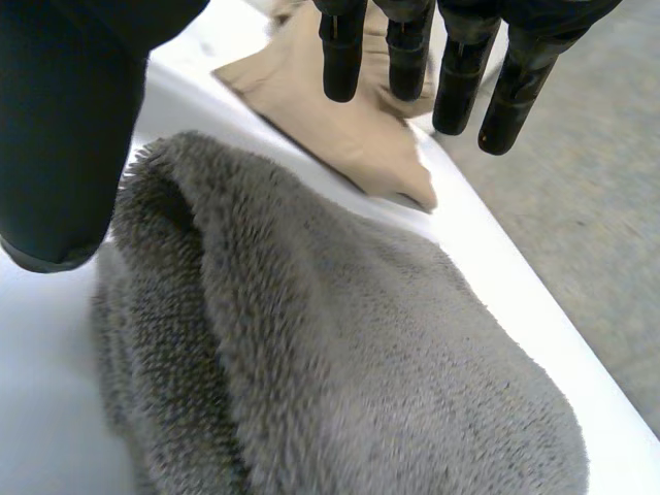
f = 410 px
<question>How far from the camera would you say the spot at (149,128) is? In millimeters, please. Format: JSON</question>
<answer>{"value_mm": 244}</answer>
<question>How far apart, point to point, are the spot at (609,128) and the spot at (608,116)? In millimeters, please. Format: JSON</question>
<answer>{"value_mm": 22}</answer>
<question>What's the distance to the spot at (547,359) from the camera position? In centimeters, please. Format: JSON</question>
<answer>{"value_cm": 41.7}</answer>
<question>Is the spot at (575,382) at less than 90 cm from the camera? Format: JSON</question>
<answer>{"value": true}</answer>
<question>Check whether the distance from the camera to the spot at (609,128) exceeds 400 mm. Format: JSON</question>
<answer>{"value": true}</answer>
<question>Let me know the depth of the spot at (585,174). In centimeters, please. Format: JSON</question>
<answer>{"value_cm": 64.4}</answer>
